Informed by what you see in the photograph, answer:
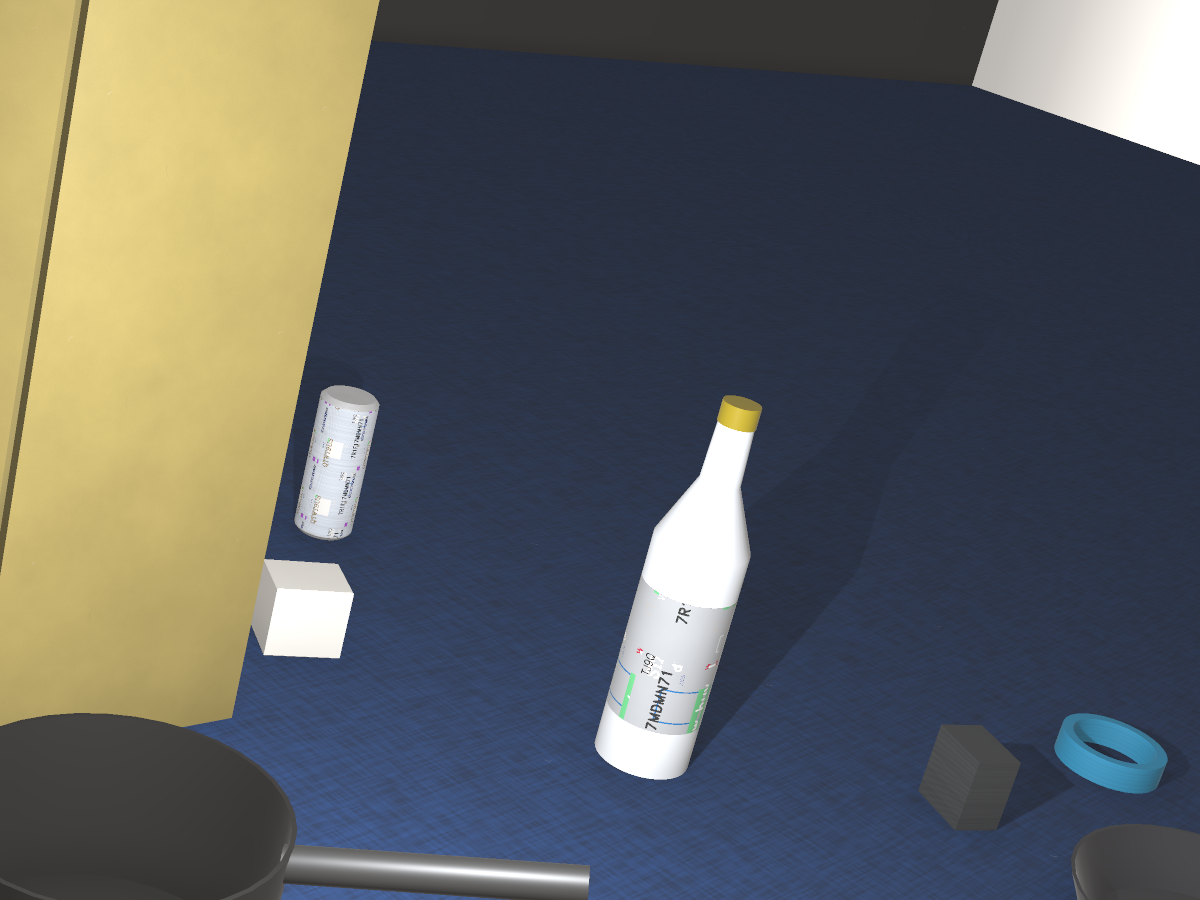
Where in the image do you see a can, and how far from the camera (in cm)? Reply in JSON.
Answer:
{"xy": [336, 462], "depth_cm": 172.1}

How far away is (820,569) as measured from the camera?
78.15 inches

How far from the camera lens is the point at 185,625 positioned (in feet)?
4.438

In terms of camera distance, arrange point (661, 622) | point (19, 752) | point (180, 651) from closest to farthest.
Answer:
point (19, 752) < point (180, 651) < point (661, 622)

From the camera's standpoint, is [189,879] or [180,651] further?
[180,651]

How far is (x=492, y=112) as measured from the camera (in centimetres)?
384.3

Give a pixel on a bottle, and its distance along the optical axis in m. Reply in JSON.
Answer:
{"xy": [682, 611], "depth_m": 1.441}

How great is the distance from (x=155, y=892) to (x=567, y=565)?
0.704m

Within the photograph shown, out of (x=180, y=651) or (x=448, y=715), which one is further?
(x=448, y=715)

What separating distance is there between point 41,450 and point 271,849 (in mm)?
294

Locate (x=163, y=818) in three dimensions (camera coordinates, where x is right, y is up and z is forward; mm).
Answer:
(-268, -226, 1184)

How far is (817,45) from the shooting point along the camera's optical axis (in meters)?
5.554

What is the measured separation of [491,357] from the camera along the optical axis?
7.781 ft

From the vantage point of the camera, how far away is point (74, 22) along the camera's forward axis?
110.6 cm

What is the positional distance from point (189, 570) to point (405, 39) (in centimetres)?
317.9

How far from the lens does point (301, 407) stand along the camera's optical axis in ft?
6.727

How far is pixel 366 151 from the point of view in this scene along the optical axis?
3.248 meters

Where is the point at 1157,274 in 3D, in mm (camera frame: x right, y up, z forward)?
(1153, 363, 3987)

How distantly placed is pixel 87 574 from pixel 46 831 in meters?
0.183
